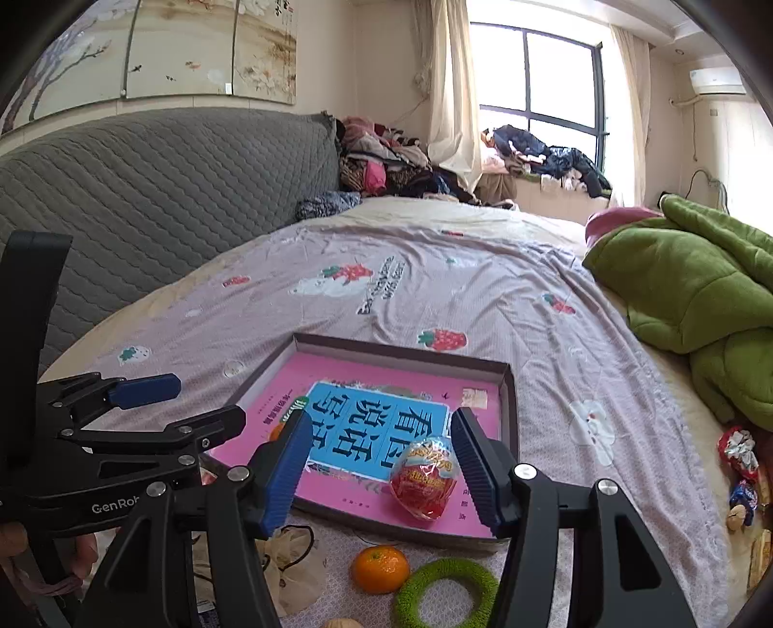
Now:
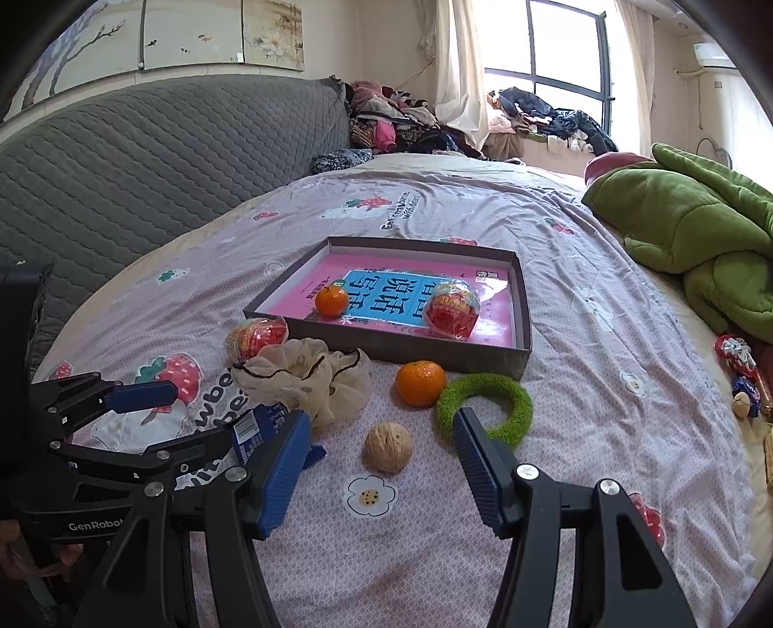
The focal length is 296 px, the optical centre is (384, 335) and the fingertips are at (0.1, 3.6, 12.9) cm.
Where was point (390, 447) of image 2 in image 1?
out of view
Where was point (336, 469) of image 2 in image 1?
out of view
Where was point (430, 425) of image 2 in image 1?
[388, 614]
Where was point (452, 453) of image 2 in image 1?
out of view
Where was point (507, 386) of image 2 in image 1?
[477, 576]
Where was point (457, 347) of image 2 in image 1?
[426, 534]
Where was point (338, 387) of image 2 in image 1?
[288, 581]
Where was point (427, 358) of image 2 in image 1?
[391, 538]
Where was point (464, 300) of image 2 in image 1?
[439, 474]
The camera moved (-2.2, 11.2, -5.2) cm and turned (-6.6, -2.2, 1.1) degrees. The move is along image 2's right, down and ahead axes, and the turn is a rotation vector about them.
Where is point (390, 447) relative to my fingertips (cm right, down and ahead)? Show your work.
Match in image 1: out of view, so can't triangulate
Depth by eye ~ 18.2 cm
Right of the camera ~ 0.4 cm
Down from the camera ~ 7.2 cm
Offset = (right, down, depth) - fingertips = (0.4, 7.2, 18.2) - (0.1, 3.6, 12.9) = (0.3, 3.6, 5.3) cm
Between the fingers? no
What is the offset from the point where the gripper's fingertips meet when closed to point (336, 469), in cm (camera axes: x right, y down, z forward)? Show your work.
Match in image 1: out of view, so can't triangulate
Depth by eye ~ 18.8 cm
Right of the camera ~ -3.3 cm
Down from the camera ~ 9.3 cm
Offset = (right, down, depth) - fingertips = (-3.3, 9.3, 18.8) - (0.1, 3.6, 12.9) = (-3.4, 5.7, 5.9) cm
Between the fingers? no
